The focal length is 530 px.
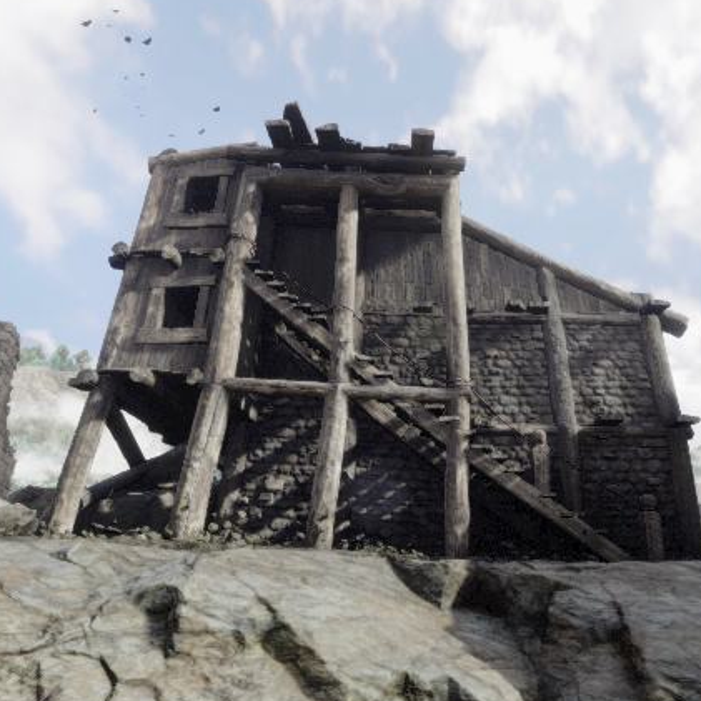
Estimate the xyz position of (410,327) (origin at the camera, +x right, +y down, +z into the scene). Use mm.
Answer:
(1516, -541, 13096)

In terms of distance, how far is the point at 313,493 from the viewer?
936 centimetres

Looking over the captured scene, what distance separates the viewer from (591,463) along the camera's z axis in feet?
36.6

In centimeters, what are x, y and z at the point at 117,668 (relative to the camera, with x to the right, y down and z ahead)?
(-196, 271, 451)

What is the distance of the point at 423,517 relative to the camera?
1107cm

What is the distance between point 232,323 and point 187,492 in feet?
11.1

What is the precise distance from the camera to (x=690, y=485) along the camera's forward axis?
1065 cm

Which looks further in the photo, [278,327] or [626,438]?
[278,327]

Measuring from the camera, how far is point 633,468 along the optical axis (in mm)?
11011

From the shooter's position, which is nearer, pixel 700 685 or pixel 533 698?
pixel 700 685

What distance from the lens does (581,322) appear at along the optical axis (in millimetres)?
12671

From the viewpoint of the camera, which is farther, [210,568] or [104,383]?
[104,383]

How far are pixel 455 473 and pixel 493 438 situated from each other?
9.25ft

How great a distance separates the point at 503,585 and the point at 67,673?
5.26m

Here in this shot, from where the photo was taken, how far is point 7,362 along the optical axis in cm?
2131

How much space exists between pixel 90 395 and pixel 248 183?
5.53m

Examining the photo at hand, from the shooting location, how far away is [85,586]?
18.2 feet

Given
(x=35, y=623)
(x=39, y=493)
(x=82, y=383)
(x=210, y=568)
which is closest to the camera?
(x=35, y=623)

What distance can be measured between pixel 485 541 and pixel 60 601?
26.3 ft

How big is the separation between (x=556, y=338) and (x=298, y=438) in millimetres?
6539

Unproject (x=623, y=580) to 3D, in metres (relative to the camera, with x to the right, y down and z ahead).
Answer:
(3.55, 2.98, 6.34)

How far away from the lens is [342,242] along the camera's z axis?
11565 mm

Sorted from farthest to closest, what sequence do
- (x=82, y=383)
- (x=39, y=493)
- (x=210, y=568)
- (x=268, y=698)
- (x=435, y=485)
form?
1. (x=39, y=493)
2. (x=435, y=485)
3. (x=82, y=383)
4. (x=210, y=568)
5. (x=268, y=698)
